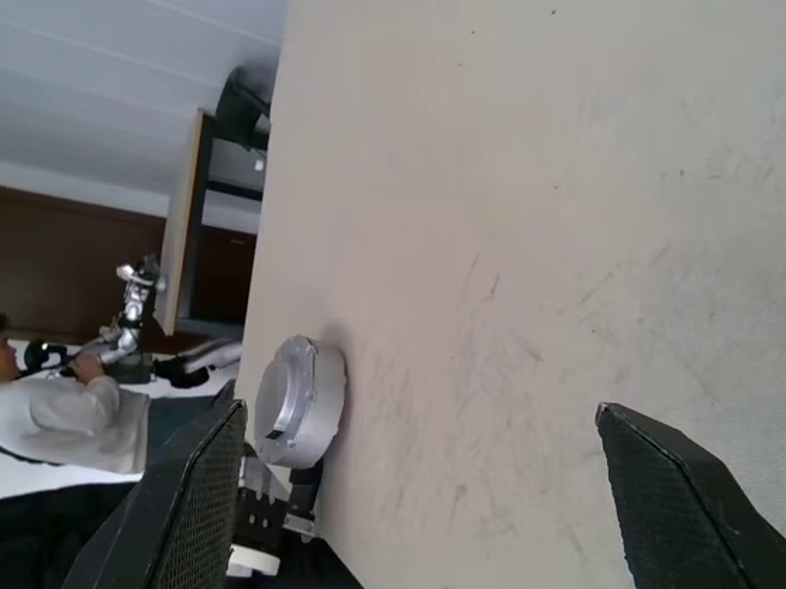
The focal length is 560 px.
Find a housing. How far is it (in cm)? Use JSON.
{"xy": [292, 400], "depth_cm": 36.2}
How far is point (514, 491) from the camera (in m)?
0.201
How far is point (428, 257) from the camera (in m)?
0.277
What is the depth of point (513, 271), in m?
0.215
